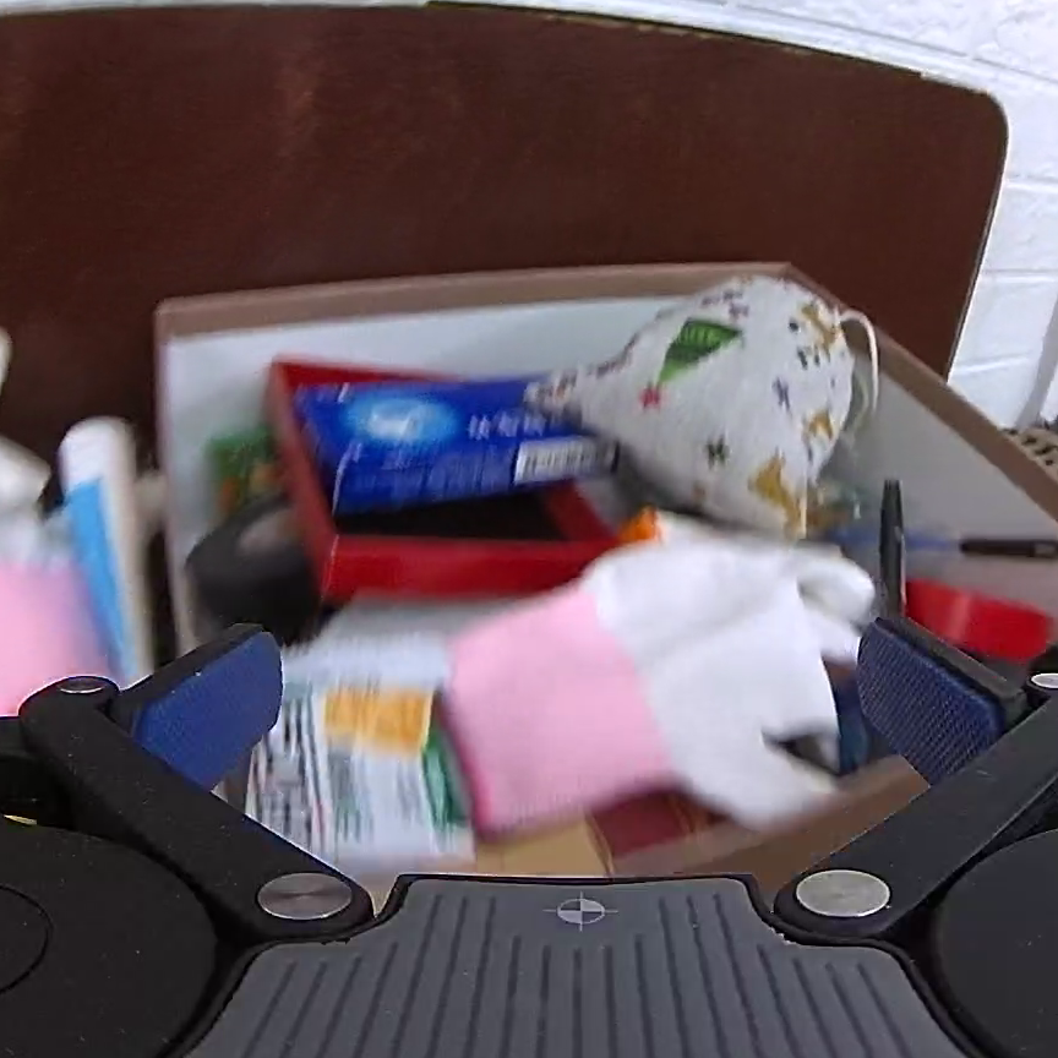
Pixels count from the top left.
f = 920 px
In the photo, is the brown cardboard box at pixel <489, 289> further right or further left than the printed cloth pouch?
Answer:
left
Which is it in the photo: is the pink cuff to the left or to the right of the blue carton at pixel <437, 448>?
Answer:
right
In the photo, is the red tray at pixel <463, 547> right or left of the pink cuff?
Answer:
left
